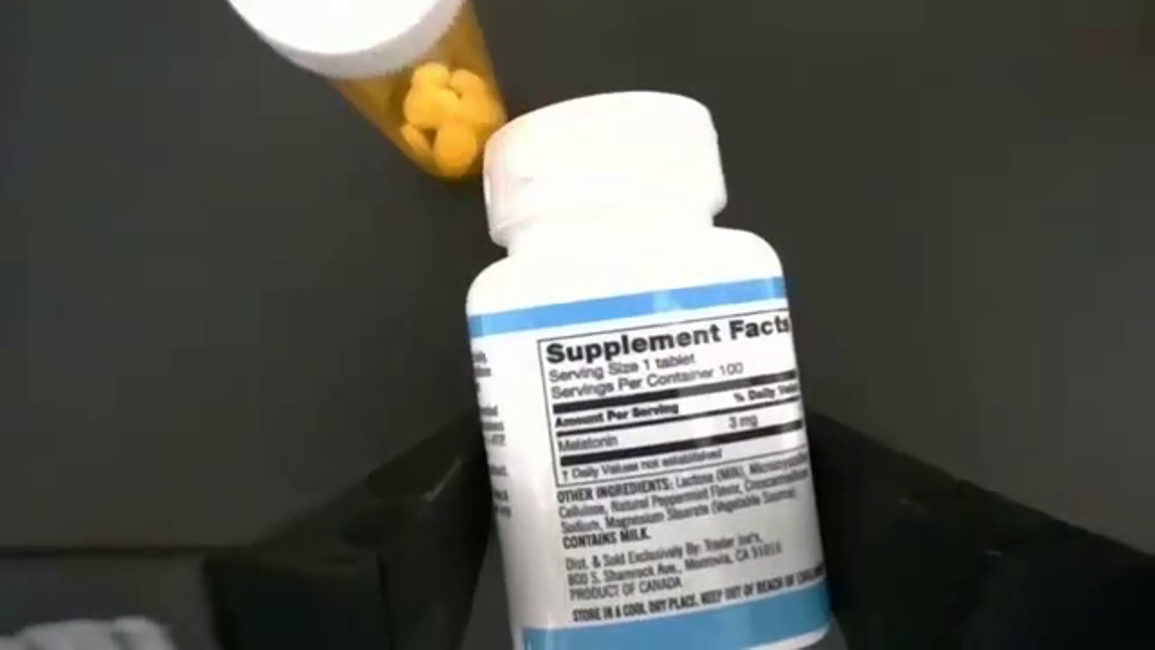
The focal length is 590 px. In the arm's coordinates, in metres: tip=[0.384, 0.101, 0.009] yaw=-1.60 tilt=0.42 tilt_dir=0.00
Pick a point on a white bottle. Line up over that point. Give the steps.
White bottle: at (630, 398)
Where the gripper would land: (636, 425)
Error right in the image ≈ -0.003 m
Error up in the image ≈ 0.008 m
Image right, in the arm's axes = (cos(yaw), sin(yaw)) = (cos(-1.60), sin(-1.60)) = (-0.029, -1.000)
Image up, in the arm's axes = (-sin(yaw), cos(yaw)) = (1.000, -0.029)
Move = error right · image right + error up · image up = -0.003 · (-0.029, -1.000) + 0.008 · (1.000, -0.029) = (0.008, 0.003) m
New position = tip + move = (0.384, 0.101) + (0.008, 0.003) = (0.392, 0.104) m
Length of the move = √(0.008² + 0.003²) = 0.009 m
Lined up before moving (within 0.02 m)? 0.009 < 0.02, so yes
